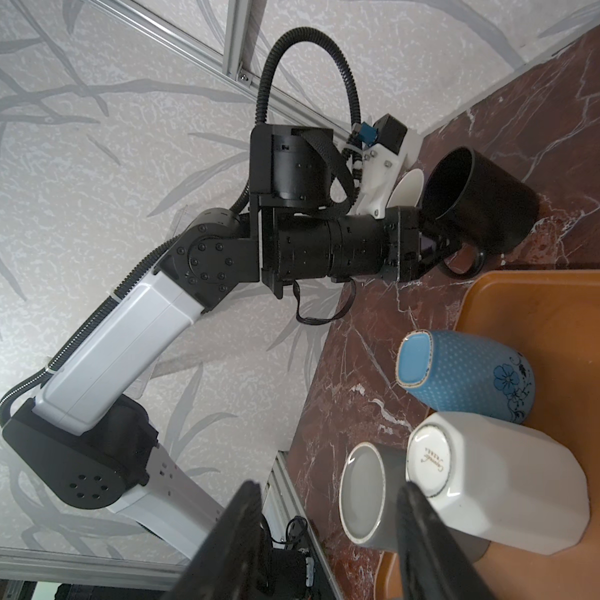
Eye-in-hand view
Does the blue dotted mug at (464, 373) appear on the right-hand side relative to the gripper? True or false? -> true
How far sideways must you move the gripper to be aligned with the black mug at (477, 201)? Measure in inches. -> 6.4in to the right, approximately.
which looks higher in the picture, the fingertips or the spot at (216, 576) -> In the picture, the fingertips appear higher than the spot at (216, 576).
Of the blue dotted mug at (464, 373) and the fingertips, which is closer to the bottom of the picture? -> The fingertips are nearer the bottom of the picture than the blue dotted mug at (464, 373).
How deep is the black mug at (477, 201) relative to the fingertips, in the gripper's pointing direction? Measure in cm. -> Still 28.8cm.
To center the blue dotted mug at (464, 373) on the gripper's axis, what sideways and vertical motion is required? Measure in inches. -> The gripper should go 4.7in to the right and 3.4in down.
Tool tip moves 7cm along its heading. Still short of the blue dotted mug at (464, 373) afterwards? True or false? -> true
